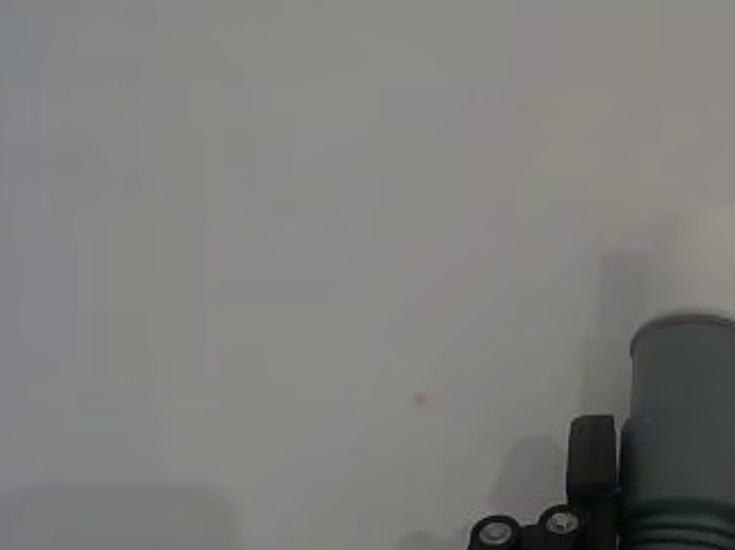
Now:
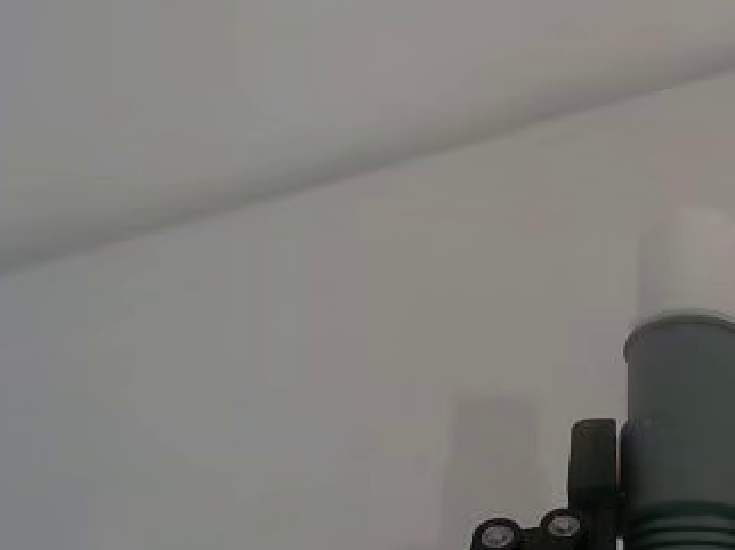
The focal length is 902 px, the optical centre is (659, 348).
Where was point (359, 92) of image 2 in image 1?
out of view
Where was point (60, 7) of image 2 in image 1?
out of view
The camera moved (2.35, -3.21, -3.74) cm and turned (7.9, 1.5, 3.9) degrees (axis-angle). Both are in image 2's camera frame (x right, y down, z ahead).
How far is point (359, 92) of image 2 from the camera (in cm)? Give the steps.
In image 1: out of view, so can't triangulate
Depth ≈ 30.5 cm
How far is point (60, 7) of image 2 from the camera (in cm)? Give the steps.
In image 1: out of view, so can't triangulate
Depth ≈ 24.5 cm
